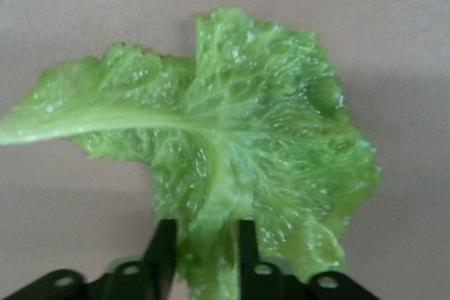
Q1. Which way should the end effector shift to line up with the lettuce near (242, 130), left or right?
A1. To center on the lettuce near (242, 130), the arm must translate right.

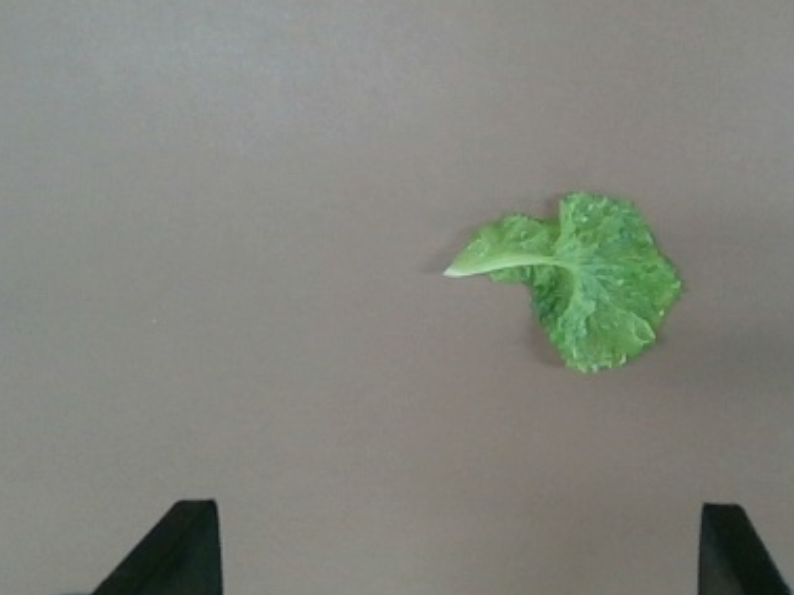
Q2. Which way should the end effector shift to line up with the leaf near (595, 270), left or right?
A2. To center on the leaf near (595, 270), the arm must translate right.

